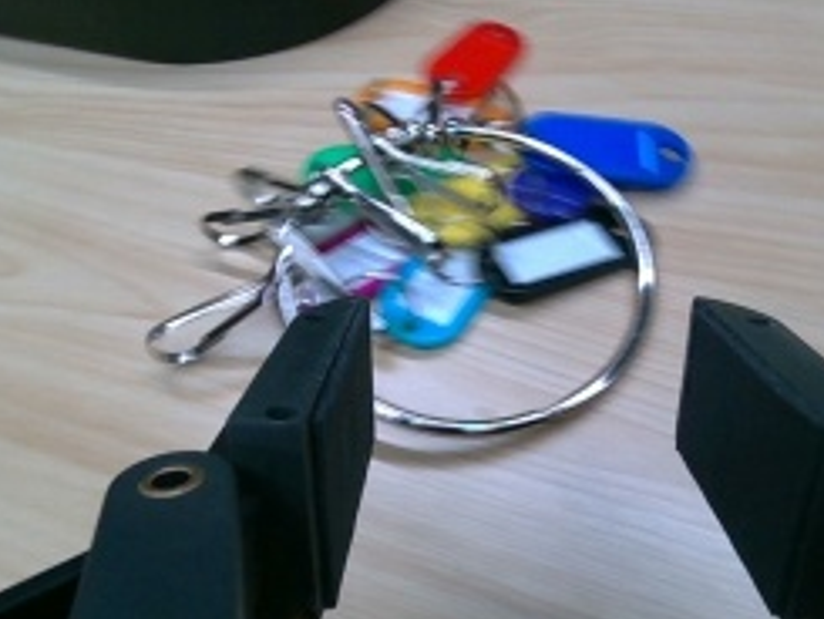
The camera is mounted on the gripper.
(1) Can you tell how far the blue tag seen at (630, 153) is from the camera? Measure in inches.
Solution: approx. 8 inches
